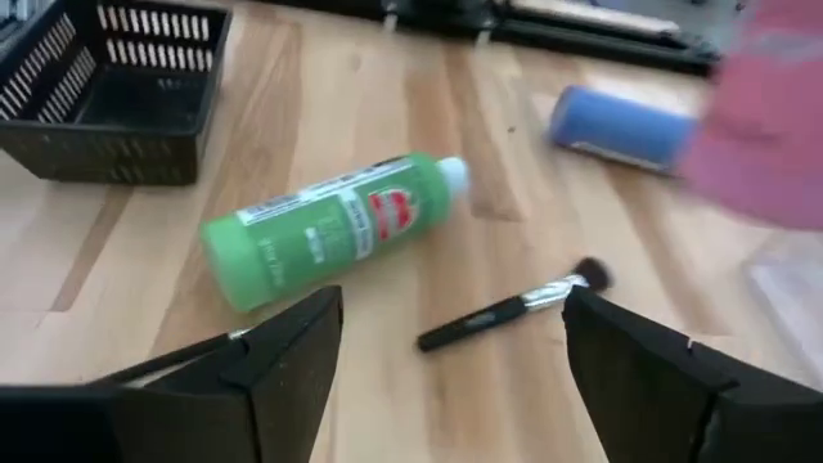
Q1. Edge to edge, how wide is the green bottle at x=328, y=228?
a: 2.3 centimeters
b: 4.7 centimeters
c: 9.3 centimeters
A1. b

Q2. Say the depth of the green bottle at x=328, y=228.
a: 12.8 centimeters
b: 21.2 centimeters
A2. b

